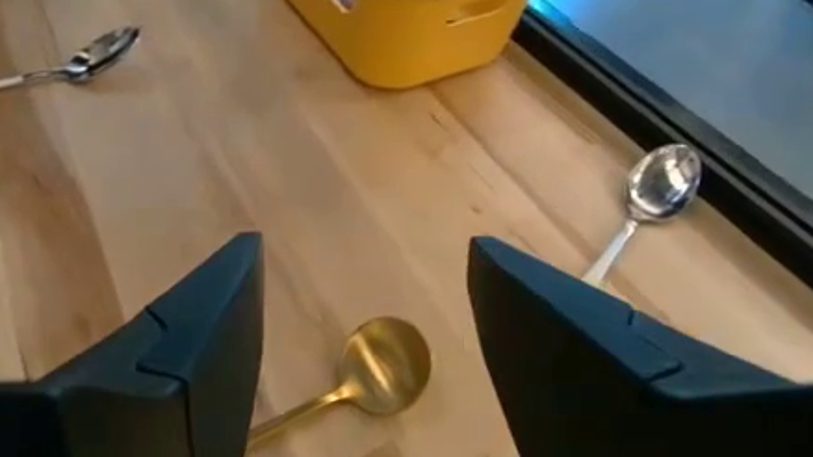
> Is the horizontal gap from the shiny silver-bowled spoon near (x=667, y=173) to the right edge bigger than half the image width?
no
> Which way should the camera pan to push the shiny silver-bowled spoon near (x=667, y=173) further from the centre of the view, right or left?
left
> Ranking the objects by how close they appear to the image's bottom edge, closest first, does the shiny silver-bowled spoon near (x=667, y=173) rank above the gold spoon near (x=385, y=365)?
no
